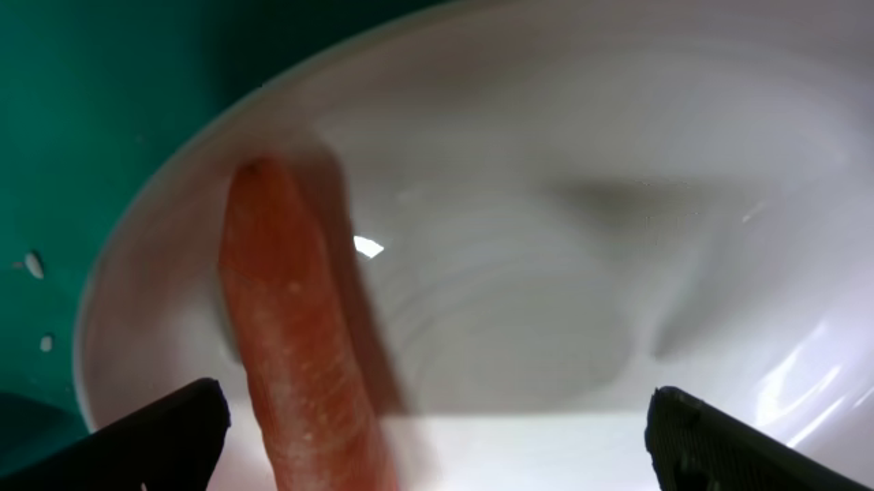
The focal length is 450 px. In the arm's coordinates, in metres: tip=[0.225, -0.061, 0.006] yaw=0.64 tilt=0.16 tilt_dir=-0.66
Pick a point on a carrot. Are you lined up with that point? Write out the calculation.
Carrot: pixel (310, 404)
Where the gripper would land: (432, 363)
Gap right in the image ≈ -0.023 m
Gap up in the image ≈ 0.009 m (as if seen from straight overhead; perspective puts the point's pixel below the landing spot)
Image right, in the arm's axes = (cos(yaw), sin(yaw)) = (cos(0.64), sin(0.64)) = (0.802, 0.597)
Image up, in the arm's axes = (-sin(yaw), cos(yaw)) = (-0.597, 0.802)
Move = gap right * image right + gap up * image up = -0.023 * (0.802, 0.597) + 0.009 * (-0.597, 0.802) = (-0.024, -0.007) m
Goal = tip + move = (0.225, -0.061) + (-0.024, -0.007) = (0.201, -0.068) m
Distance to move = sqrt((-0.024)^2 + (-0.007)^2) = 0.025 m
Lined up (within 0.02 m)? 0.025 >= 0.02, so no
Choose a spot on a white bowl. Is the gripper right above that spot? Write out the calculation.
White bowl: pixel (605, 152)
Where the gripper would land: (432, 363)
Gap right in the image ≈ 0.029 m
Gap up in the image ≈ 0.053 m
Image right, in the arm's axes = (cos(yaw), sin(yaw)) = (cos(0.64), sin(0.64)) = (0.802, 0.597)
Image up, in the arm's axes = (-sin(yaw), cos(yaw)) = (-0.597, 0.802)
Move = gap right * image right + gap up * image up = 0.029 * (0.802, 0.597) + 0.053 * (-0.597, 0.802) = (-0.008, 0.060) m
Goal = tip + move = (0.225, -0.061) + (-0.008, 0.060) = (0.217, -0.001) m
Distance to move = sqrt((-0.008)^2 + 0.060^2) = 0.061 m
Lined up (within 0.02 m)? 0.061 >= 0.02, so no
